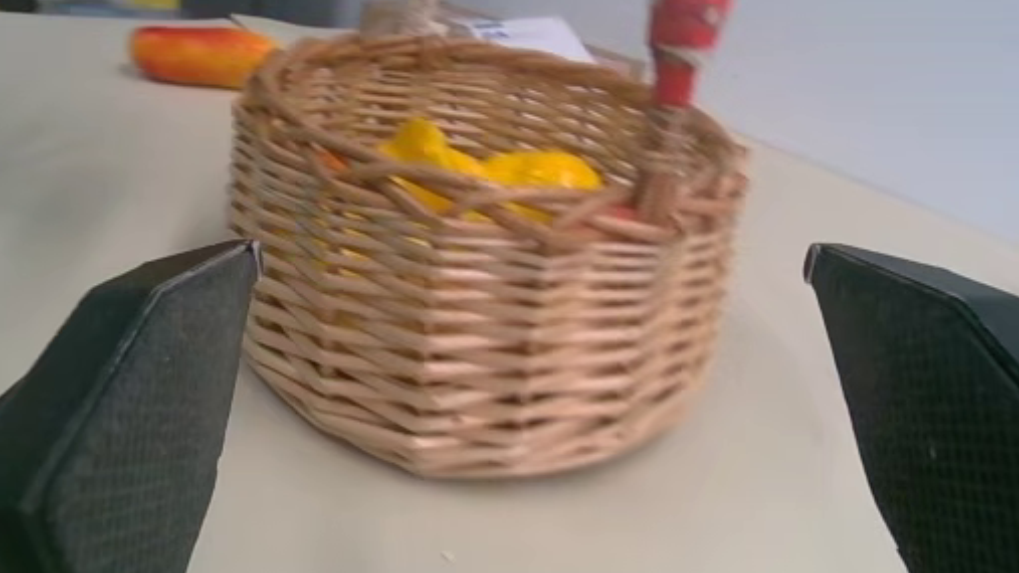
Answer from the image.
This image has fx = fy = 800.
Tell me the width of the basket at pixel (503, 330) in the real world.
1: 17.2 centimeters 2: 30.3 centimeters
=> 1
